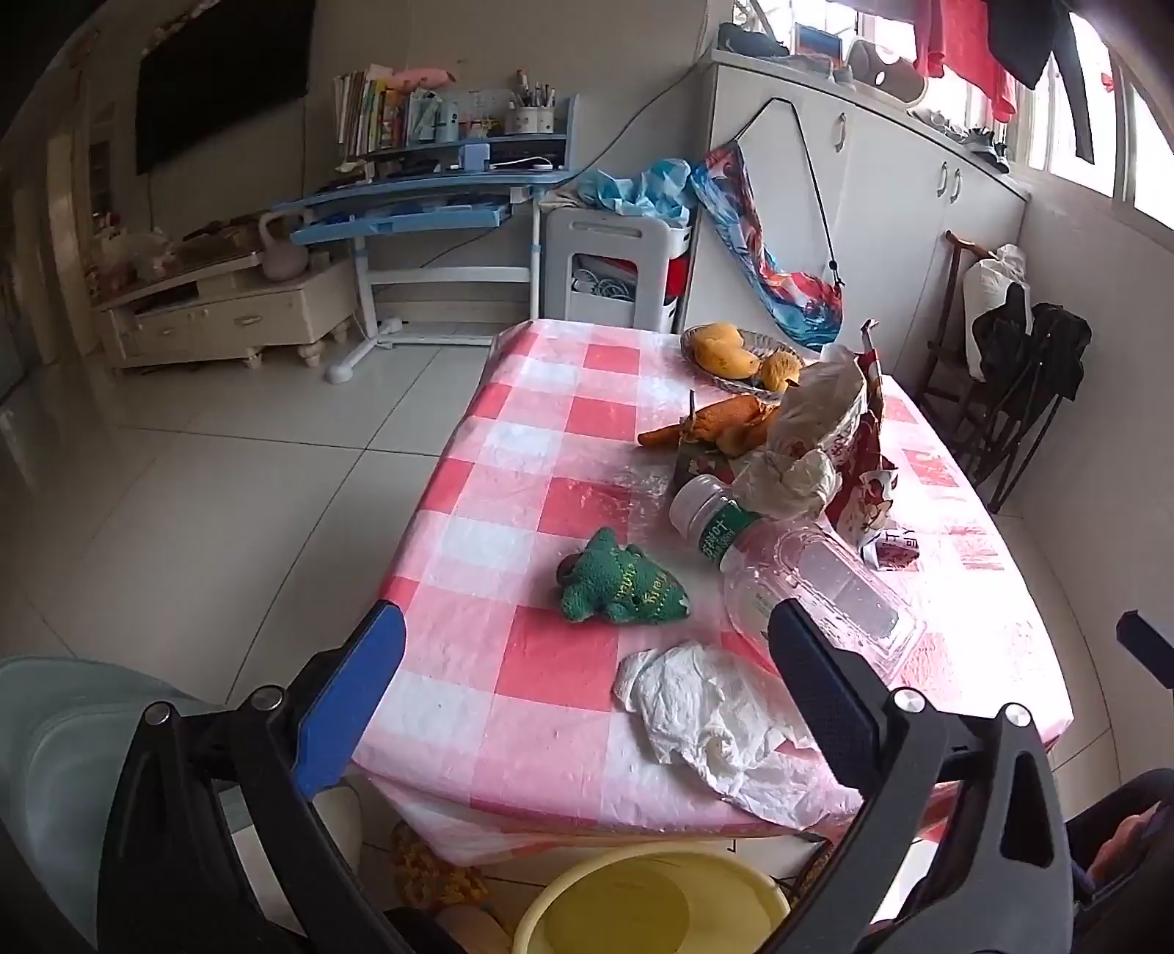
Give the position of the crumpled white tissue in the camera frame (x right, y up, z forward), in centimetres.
(5.9, -11.8, 19.2)

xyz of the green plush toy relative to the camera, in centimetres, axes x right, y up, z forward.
(2.1, -5.3, 22.8)

